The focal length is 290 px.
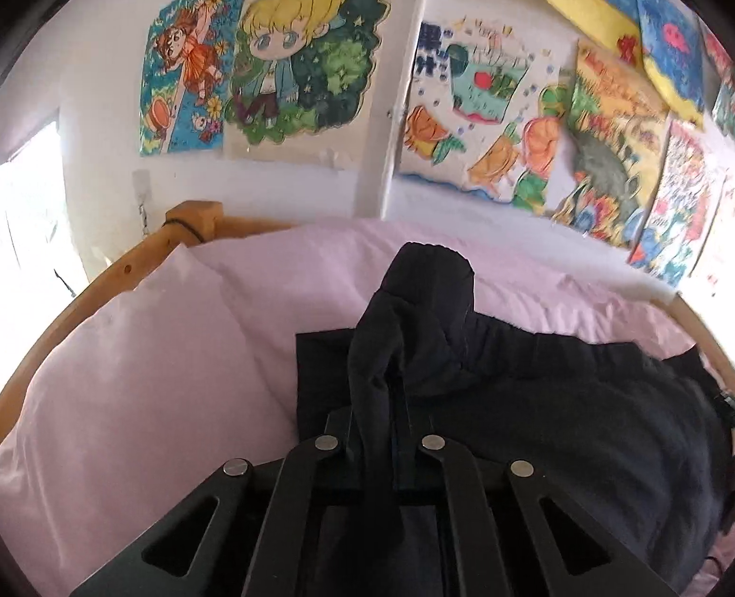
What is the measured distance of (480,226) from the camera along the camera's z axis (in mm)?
477

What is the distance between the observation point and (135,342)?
0.180 m

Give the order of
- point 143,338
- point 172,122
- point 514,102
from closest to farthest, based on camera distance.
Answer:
point 143,338, point 514,102, point 172,122

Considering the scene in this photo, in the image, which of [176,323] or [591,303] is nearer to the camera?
[176,323]

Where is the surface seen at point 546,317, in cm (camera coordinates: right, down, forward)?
(25.3, 2.5, 35.7)

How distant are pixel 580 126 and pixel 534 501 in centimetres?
54.8

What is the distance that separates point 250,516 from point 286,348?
0.185 m

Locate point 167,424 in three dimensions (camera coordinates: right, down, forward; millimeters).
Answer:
(-127, 78, 141)

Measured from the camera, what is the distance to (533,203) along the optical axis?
43.2 cm

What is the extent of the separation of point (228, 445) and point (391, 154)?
0.438 m

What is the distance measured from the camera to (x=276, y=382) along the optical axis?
0.208 m

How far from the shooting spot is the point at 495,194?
16.98 inches

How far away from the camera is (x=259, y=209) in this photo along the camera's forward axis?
506 mm

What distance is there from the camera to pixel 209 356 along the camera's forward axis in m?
0.198

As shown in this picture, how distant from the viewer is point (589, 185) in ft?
1.286

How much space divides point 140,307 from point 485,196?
1.629ft

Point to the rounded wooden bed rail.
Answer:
(110,282)

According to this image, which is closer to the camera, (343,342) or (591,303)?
(343,342)
